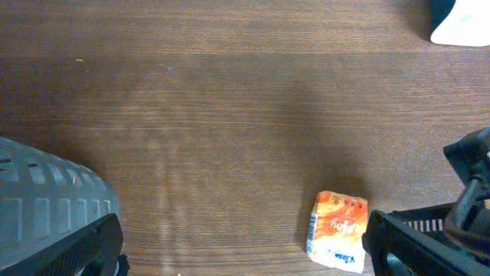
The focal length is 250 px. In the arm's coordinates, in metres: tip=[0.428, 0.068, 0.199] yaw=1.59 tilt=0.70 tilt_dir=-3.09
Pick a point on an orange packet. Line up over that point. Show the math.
Orange packet: at (339, 213)
Spot straight below the gripper: (249, 209)
Error right in the image ≈ 0.098 m
Error up in the image ≈ -0.003 m
Image right, in the arm's axes = (cos(yaw), sin(yaw)) = (cos(1.59), sin(1.59)) = (-0.019, 1.000)
Image up, in the arm's axes = (-sin(yaw), cos(yaw)) = (-1.000, -0.019)
Move = error right × image right + error up × image up = 0.098 × (-0.019, 1.000) + (-0.003) × (-1.000, -0.019) = (0.001, 0.098) m
New position = tip + move = (0.428, 0.068) + (0.001, 0.098) = (0.429, 0.166) m
Distance to move = √(0.001² + 0.098²) = 0.098 m
Lined up already (within 0.02 m)? 0.098 ≥ 0.02, so no
